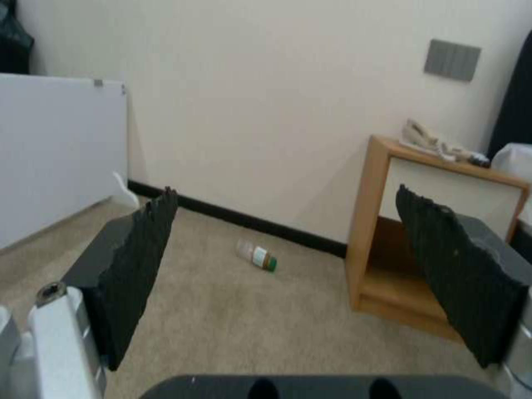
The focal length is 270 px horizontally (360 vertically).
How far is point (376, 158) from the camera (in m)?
0.928
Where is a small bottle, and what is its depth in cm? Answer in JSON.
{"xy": [257, 255], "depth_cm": 104.2}
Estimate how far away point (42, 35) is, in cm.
125.3
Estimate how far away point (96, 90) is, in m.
1.074
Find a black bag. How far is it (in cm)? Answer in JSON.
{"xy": [15, 42], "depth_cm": 122.3}
